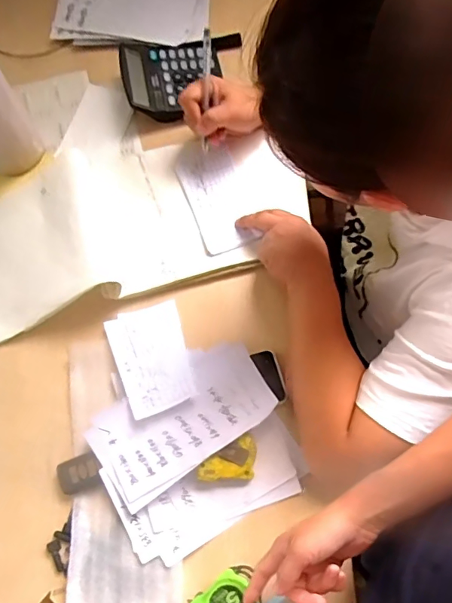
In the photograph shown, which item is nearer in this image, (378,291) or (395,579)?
(395,579)

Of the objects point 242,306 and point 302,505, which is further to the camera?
point 242,306

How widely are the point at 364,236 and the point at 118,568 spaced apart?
0.55 m

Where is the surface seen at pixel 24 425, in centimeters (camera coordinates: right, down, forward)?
(-26.0, 16.7, 61.2)

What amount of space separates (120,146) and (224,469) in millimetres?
497

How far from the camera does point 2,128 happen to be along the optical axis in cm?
69.9

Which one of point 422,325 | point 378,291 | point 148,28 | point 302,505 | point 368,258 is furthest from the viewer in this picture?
point 148,28

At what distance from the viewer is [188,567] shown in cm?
49.6

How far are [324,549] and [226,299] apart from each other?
1.152ft

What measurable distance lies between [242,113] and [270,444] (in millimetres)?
420

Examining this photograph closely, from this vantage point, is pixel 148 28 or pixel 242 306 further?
pixel 148 28

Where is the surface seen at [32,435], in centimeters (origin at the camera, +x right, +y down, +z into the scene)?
(-24.9, 18.0, 60.8)

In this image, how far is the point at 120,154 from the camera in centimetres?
75.5

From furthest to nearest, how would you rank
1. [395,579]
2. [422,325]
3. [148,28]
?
1. [148,28]
2. [422,325]
3. [395,579]

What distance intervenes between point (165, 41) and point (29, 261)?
42.4 cm

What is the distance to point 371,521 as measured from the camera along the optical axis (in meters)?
0.38

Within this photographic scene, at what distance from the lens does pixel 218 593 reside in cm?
46.0

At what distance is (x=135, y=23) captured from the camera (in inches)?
34.54

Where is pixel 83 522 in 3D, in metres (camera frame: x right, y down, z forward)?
(-0.167, 0.265, 0.531)

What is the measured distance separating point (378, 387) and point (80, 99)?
2.073 ft

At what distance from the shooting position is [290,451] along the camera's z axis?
1.788 ft

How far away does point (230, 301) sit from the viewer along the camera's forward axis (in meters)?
0.64

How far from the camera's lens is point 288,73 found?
1.205 feet
